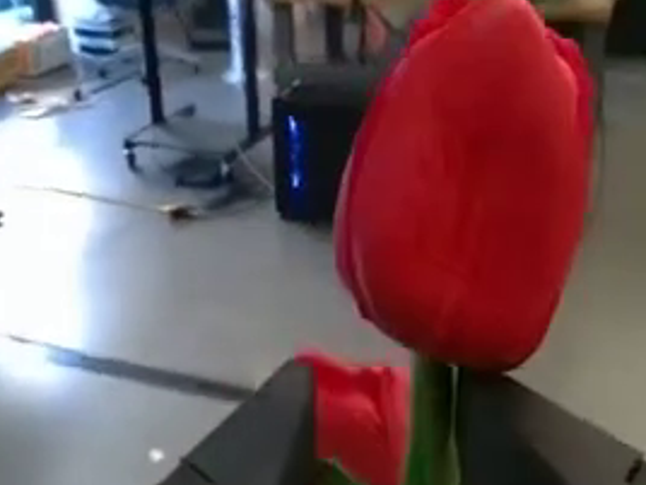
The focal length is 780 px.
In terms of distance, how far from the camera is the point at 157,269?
2.886 m

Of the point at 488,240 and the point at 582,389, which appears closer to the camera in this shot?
the point at 488,240

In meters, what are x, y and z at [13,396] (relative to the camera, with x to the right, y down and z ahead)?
(-0.872, 0.435, 2.198)

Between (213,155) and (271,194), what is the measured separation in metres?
0.383

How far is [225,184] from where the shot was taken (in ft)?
11.667

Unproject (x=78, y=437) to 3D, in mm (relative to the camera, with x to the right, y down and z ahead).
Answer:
(-636, 508, 2027)

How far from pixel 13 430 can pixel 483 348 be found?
218.0 centimetres

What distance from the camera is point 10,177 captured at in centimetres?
373.5

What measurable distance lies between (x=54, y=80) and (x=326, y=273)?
125.40 inches

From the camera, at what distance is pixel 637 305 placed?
8.494ft

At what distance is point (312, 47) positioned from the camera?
355.5cm

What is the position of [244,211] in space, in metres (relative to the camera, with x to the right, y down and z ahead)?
(-0.330, -0.131, 3.327)

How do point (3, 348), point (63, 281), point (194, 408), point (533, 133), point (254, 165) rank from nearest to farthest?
point (533, 133), point (194, 408), point (3, 348), point (63, 281), point (254, 165)

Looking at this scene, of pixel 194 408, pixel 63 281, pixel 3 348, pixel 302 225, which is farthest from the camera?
pixel 302 225

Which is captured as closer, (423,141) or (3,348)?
(423,141)

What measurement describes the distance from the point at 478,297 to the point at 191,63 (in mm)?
5320

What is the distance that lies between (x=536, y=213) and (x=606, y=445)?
32mm

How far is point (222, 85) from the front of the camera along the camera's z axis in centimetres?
472.0

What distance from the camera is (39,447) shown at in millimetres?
1990

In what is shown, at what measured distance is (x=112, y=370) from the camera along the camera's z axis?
230.0 centimetres

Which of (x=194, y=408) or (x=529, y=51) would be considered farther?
(x=194, y=408)

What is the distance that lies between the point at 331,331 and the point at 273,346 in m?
0.194

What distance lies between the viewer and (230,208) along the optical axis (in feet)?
11.008
